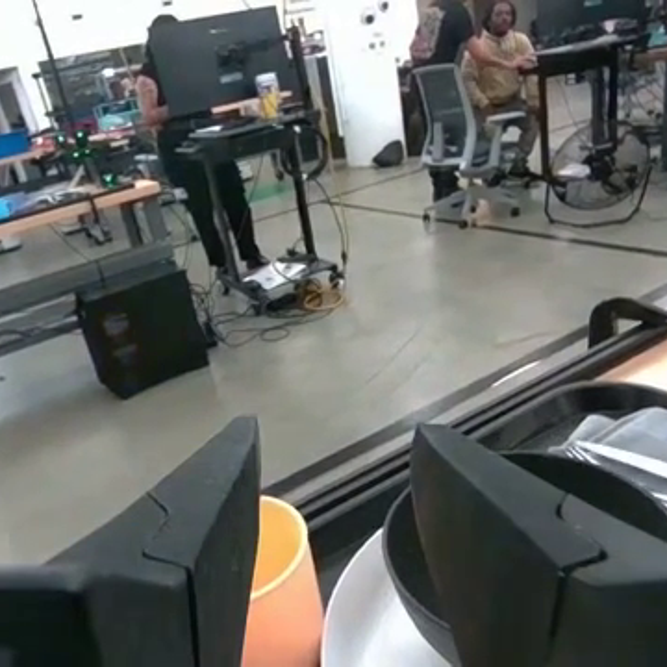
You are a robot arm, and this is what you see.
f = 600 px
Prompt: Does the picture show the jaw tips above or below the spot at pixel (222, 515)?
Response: Above.

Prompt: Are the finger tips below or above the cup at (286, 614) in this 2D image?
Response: Above.

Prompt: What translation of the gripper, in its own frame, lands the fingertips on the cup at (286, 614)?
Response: 0.3 in to the left, 7.3 in down and 5.8 in forward.

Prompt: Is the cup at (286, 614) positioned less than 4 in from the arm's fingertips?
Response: Nope.

